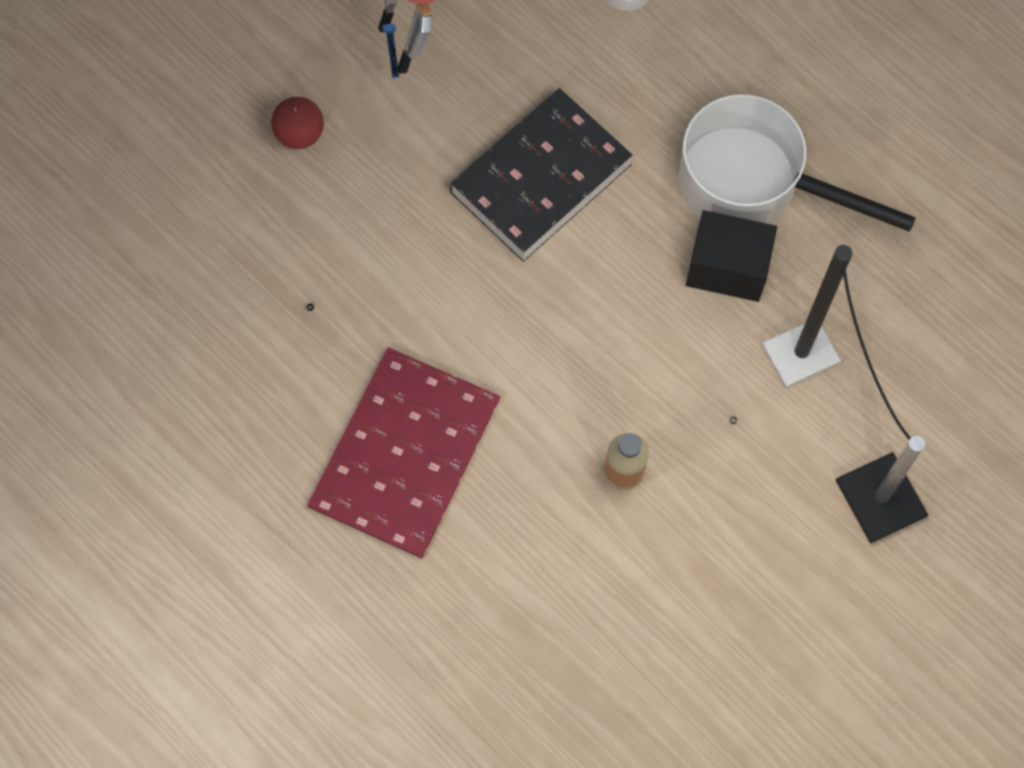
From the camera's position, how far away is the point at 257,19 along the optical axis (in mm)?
2990

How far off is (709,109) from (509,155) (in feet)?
0.941

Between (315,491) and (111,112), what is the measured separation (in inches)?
25.46

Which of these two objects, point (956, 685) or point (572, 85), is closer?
point (956, 685)

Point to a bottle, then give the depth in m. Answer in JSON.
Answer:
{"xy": [626, 461], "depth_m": 2.669}

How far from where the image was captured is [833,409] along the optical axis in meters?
2.802

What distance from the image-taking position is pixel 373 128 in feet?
9.627

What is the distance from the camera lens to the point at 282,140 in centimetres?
288.0

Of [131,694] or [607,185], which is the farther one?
[607,185]

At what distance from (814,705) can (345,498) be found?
26.54 inches

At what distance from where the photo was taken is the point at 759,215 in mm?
2838

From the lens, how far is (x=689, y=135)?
2866 mm

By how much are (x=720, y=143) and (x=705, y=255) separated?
8.94 inches

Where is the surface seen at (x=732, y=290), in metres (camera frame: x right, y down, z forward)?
(0.305, -0.129, 2.835)

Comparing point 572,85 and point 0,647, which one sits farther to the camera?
point 572,85

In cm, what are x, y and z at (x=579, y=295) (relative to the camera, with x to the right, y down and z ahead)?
(9.4, -12.3, 285.3)

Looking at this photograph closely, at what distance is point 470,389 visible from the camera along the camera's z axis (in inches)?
109.95

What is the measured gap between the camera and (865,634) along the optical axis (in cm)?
269.8
